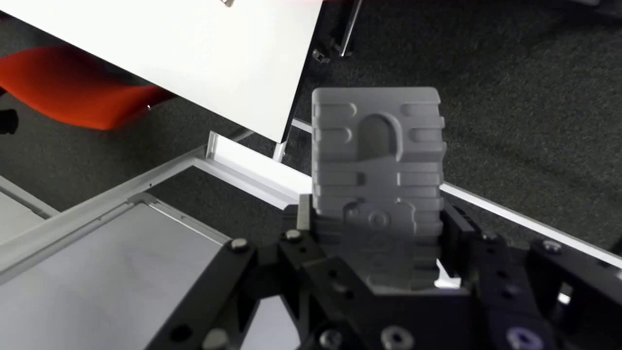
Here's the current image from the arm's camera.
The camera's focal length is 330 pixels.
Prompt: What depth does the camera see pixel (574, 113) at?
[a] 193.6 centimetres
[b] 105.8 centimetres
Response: [b]

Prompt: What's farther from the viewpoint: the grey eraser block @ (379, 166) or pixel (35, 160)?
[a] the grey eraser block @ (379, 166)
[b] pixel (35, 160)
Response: [b]

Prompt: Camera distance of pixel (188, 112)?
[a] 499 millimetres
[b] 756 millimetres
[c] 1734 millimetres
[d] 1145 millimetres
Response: [c]

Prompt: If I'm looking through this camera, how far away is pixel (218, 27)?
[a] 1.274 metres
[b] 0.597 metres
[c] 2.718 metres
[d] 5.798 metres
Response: [b]

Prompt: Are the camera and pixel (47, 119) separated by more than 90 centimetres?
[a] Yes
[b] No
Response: [a]

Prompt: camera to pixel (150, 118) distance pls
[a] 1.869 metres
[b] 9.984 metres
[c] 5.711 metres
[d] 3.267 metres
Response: [a]

